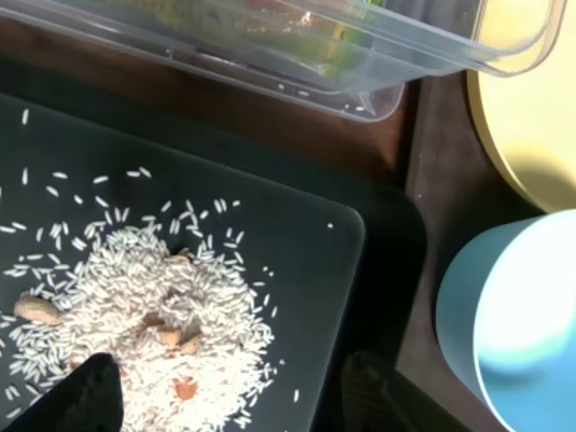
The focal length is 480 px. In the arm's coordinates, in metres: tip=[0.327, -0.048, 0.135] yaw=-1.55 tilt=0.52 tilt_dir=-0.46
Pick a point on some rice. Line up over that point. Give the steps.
Rice: at (139, 277)
Where the gripper would land: (151, 276)
Offset right in the picture ≈ -0.006 m
Offset up in the picture ≈ -0.001 m
Picture right, in the arm's axes = (cos(yaw), sin(yaw)) = (cos(-1.55), sin(-1.55)) = (0.021, -1.000)
Picture up, in the arm's axes = (-sin(yaw), cos(yaw)) = (1.000, 0.021)
Move = offset right × picture right + offset up × picture up = -0.006 × (0.021, -1.000) + (-0.001) × (1.000, 0.021) = (-0.001, 0.006) m
Goal = tip + move = (0.327, -0.048) + (-0.001, 0.006) = (0.326, -0.042) m
Length of the move = √((-0.001)² + 0.006²) = 0.006 m
Lined up before the move (within 0.02 m)? 0.006 < 0.02, so yes
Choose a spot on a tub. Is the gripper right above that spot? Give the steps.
Tub: at (196, 30)
Where the gripper would land: (151, 276)
Offset right in the picture ≈ 0.018 m
Offset up in the picture ≈ 0.115 m
Picture right, in the arm's axes = (cos(yaw), sin(yaw)) = (cos(-1.55), sin(-1.55)) = (0.021, -1.000)
Picture up, in the arm's axes = (-sin(yaw), cos(yaw)) = (1.000, 0.021)
Move = offset right × picture right + offset up × picture up = 0.018 × (0.021, -1.000) + 0.115 × (1.000, 0.021) = (0.115, -0.016) m
Goal = tip + move = (0.327, -0.048) + (0.115, -0.016) = (0.442, -0.064) m
Length of the move = √(0.115² + (-0.016)²) = 0.116 m
Lined up (within 0.02 m)? 0.116 ≥ 0.02, so no
